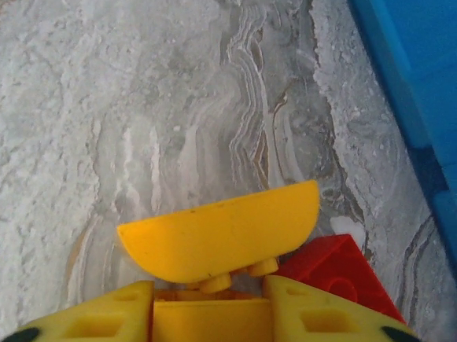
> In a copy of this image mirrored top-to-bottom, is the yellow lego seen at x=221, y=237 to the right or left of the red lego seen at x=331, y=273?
Left
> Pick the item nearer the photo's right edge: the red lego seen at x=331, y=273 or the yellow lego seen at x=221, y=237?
The red lego
